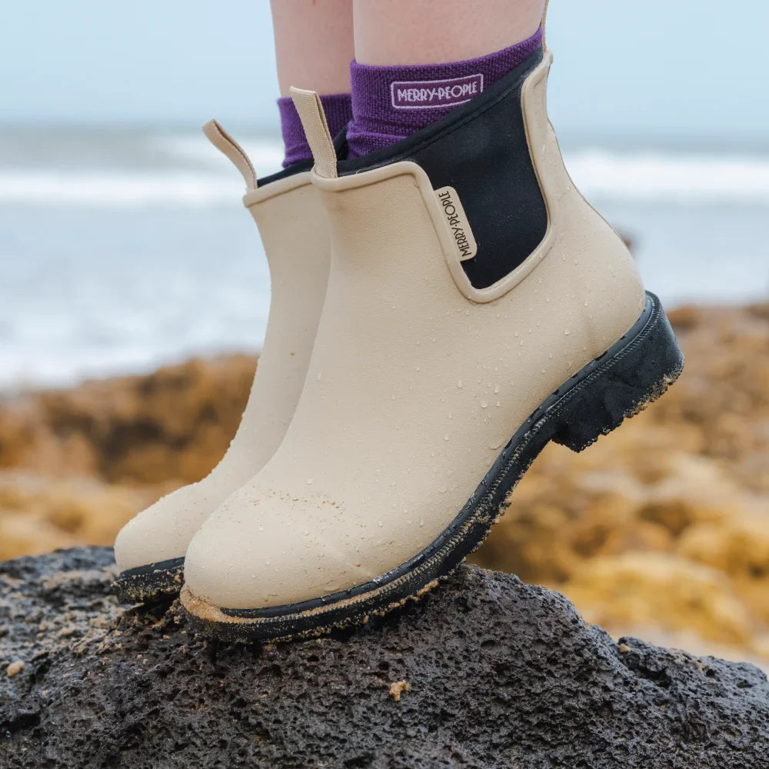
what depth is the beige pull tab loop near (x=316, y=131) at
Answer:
618 mm.
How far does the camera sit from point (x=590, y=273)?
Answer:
691 mm.
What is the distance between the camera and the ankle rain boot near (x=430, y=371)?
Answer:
650 mm.
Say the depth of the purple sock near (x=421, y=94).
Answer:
622 mm.
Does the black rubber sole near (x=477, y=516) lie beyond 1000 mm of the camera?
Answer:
No.
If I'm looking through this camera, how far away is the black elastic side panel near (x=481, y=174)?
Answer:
642 mm.
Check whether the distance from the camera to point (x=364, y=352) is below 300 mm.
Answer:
No.
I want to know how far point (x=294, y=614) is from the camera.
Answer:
621 mm.
